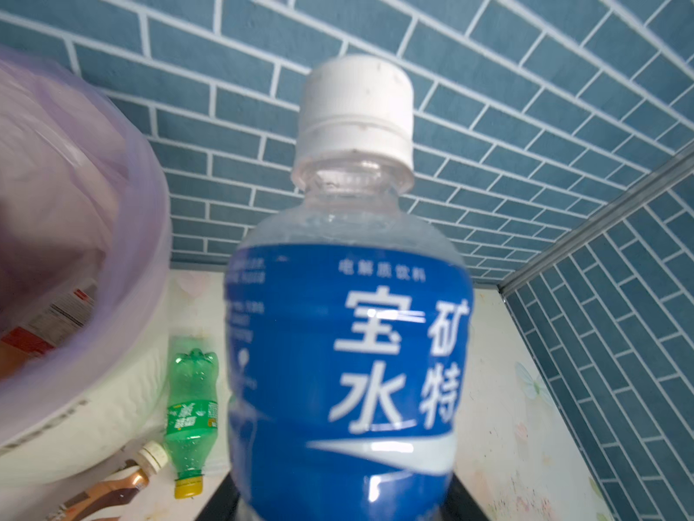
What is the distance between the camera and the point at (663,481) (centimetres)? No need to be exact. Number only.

57

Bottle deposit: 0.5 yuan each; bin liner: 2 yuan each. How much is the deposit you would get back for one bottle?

0.5 yuan

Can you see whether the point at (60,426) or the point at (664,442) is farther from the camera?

point at (664,442)

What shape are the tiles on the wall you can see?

The wall tiles are rectangular.

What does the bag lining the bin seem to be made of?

Thin plastic

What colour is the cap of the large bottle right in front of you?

White

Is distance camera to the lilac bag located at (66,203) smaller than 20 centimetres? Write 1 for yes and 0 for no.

0

